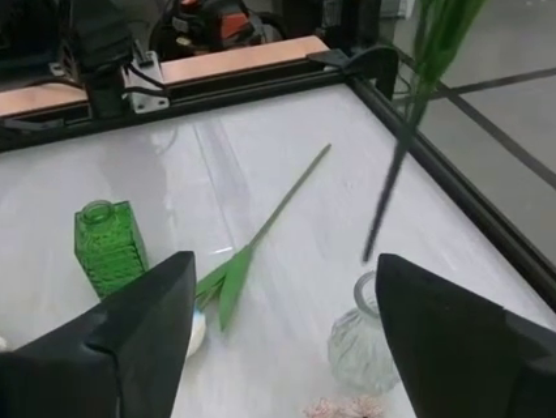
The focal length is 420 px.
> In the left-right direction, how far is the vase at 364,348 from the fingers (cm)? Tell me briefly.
Probably 6.8 centimetres right.
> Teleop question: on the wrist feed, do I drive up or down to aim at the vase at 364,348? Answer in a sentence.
The gripper should go down.
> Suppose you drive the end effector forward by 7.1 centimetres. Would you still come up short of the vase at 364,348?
yes
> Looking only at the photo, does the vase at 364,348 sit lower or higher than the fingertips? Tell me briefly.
In the photo, the vase at 364,348 appears lower than the fingertips.
